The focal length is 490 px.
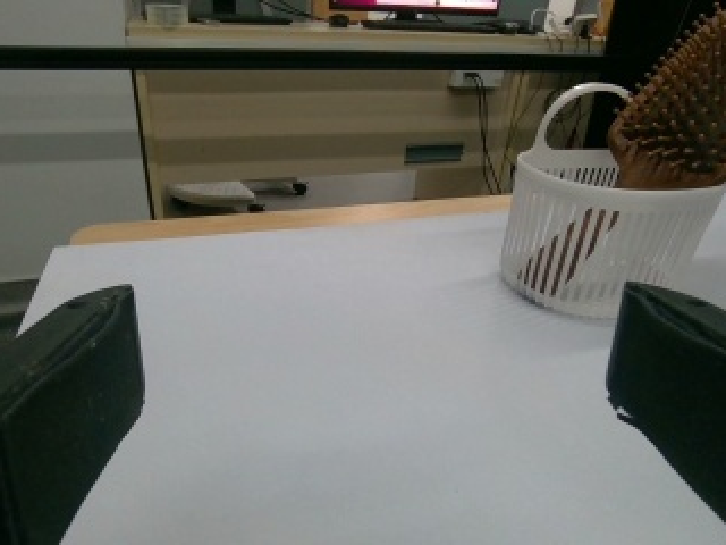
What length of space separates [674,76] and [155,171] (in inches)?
50.10

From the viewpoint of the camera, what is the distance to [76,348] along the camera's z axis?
68mm

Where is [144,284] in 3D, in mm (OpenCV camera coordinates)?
(-158, 9, 342)

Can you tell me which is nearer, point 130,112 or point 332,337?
point 332,337

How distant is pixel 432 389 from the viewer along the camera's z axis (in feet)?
0.895

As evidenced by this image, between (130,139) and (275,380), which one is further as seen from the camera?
(130,139)

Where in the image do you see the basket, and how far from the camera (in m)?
(591, 232), 0.319 m

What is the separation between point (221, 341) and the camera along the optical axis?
0.966 feet

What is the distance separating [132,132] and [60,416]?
1.366 metres

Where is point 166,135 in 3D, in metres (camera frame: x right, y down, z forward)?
(-0.541, -0.378, 1.315)

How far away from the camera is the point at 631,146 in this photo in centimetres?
35.0

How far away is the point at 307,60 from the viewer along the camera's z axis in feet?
3.517

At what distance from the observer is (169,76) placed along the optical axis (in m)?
1.238

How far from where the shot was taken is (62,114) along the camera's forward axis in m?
1.160

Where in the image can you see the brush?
(711,96)

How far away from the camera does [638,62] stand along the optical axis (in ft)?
4.446

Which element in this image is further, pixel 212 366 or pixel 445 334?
pixel 445 334

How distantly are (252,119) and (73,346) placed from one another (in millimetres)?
1412
